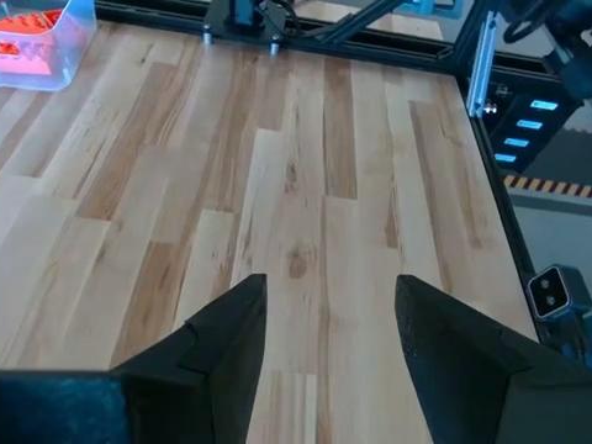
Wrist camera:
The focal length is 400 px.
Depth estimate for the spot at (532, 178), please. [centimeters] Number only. 186.9
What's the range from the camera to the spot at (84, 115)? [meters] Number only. 0.501
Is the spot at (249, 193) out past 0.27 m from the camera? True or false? true
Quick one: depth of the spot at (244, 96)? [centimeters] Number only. 56.4
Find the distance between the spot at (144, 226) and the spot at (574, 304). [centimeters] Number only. 42.9
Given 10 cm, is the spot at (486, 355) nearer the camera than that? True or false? true
